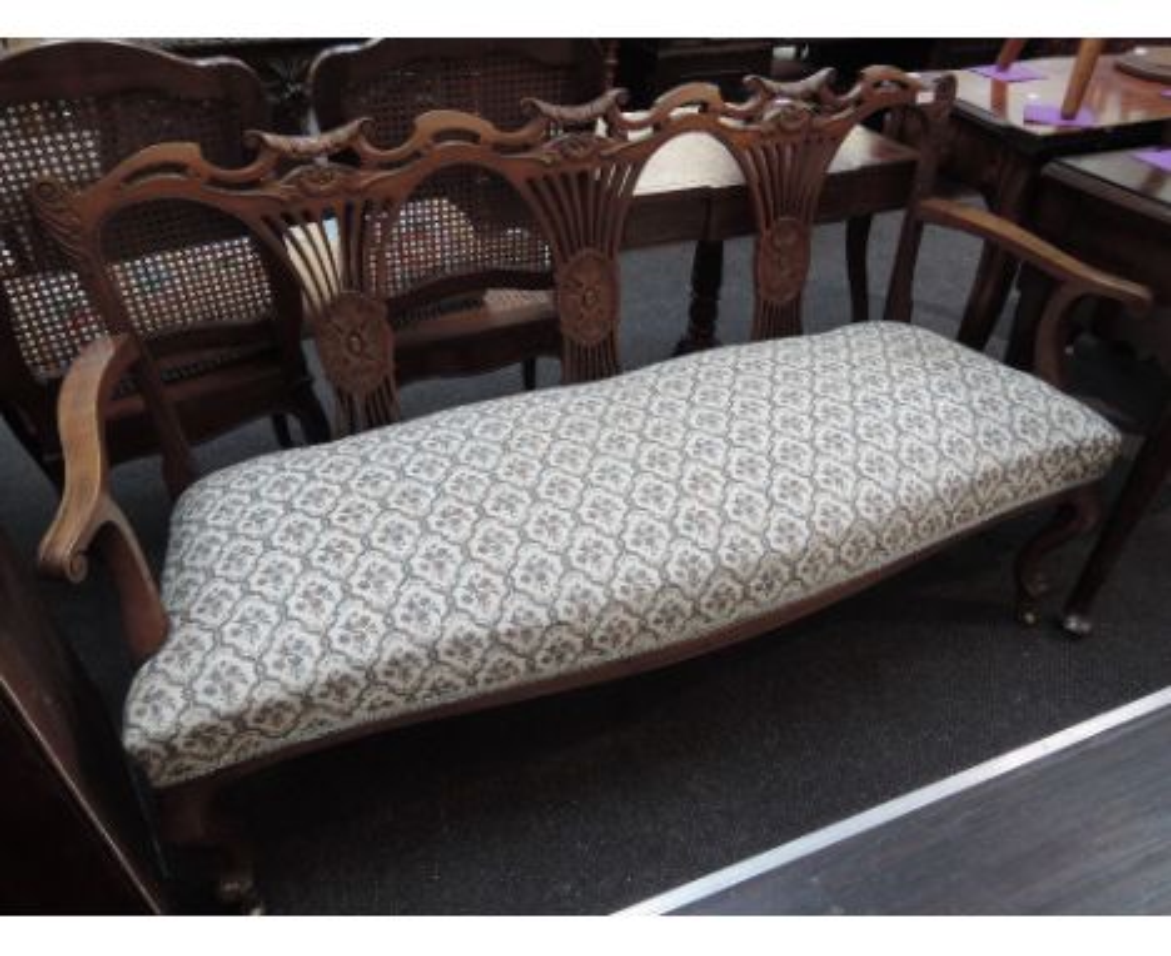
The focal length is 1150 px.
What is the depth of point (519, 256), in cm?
184.0
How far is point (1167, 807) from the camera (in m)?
1.268
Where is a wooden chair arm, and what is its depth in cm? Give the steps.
Pixel: (96, 496)
Opposite edges: (81, 354), (138, 659)
Size in pixels = sqrt((138 - 81)^2 + (659 - 354)^2) = 310 px
True size: about 36.7 cm
Depth = focal length * true size / size in pixels = 1150 * 36.7 / 310 = 136.1 cm
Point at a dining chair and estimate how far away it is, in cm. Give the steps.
Pixel: (461, 208)
Opposite edges: (449, 41), (479, 371)
Size in pixels = sqrt((479 - 449)^2 + (371 - 41)^2) = 331 px
True size: about 52.2 cm
Depth = focal length * true size / size in pixels = 1150 * 52.2 / 331 = 181.4 cm
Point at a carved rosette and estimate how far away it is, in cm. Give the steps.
Pixel: (356, 344)
Opposite edges: (346, 294), (364, 394)
Size in pixels = sqrt((364 - 346)^2 + (394 - 294)^2) = 102 px
True size: about 15.1 cm
Depth = focal length * true size / size in pixels = 1150 * 15.1 / 102 = 170.2 cm
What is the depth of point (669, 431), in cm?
165.0
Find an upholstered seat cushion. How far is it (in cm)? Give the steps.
Pixel: (576, 534)
Opposite edges: (133, 684), (1072, 399)
Size in pixels = sqrt((1072 - 133)^2 + (684 - 399)^2) = 981 px
True size: about 129.0 cm
Depth = focal length * true size / size in pixels = 1150 * 129.0 / 981 = 151.2 cm
